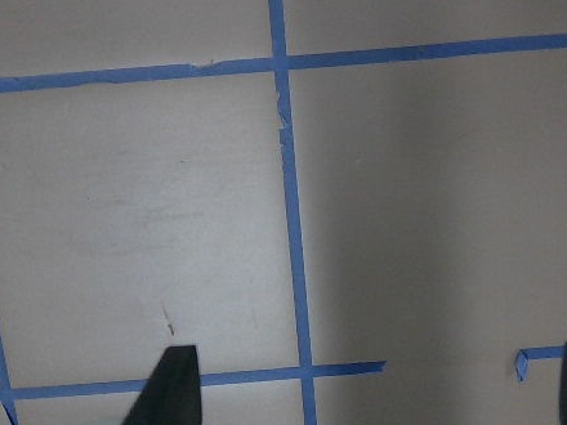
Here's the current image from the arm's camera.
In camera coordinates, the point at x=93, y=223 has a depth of 45.8 cm.
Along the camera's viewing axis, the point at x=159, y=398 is 12.0 cm out.
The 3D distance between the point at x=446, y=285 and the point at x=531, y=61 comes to 17.6 cm.
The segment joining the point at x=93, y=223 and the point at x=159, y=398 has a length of 35.8 cm.
